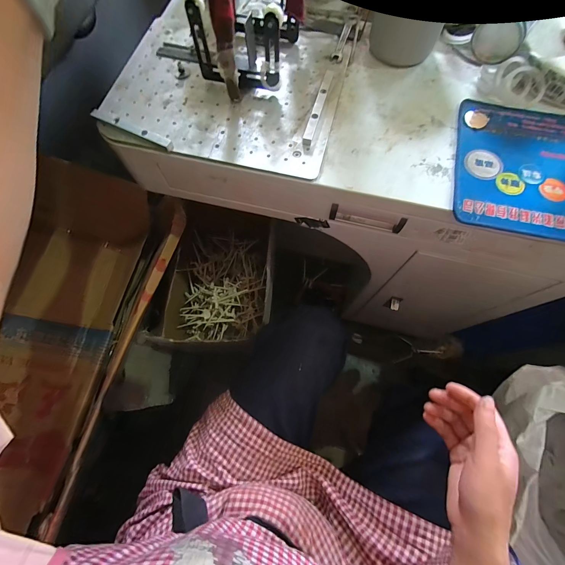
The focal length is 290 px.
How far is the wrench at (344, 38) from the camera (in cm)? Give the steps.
Edge pixels: (356, 19), (337, 63)
Actual size parallel to the image plane: about 7.7 cm
Apparent size = sqrt((356 - 337)^2 + (63 - 19)^2) = 48 px
Depth = focal length * actual size / apparent size = 290 * 7.7 / 48 = 46.5 cm
